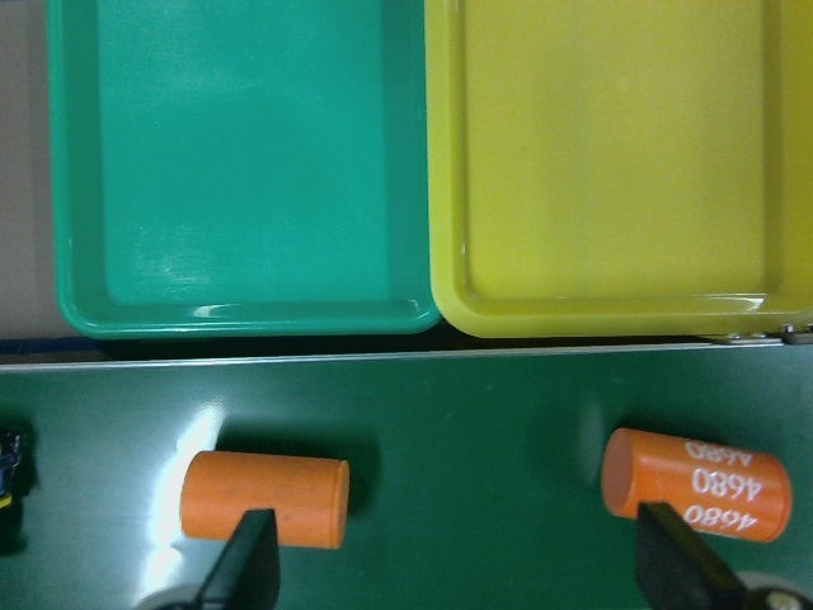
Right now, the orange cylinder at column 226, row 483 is 18.3 cm from the gripper tips.
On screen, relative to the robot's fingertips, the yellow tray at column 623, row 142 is higher.
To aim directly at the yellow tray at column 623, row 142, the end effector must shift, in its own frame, up.
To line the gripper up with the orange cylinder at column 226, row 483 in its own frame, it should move 10.7 cm left and 5.0 cm down.
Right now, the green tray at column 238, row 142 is 31.1 cm from the gripper tips.
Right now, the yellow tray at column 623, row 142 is 31.1 cm from the gripper tips.
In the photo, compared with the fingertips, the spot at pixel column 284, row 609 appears lower.
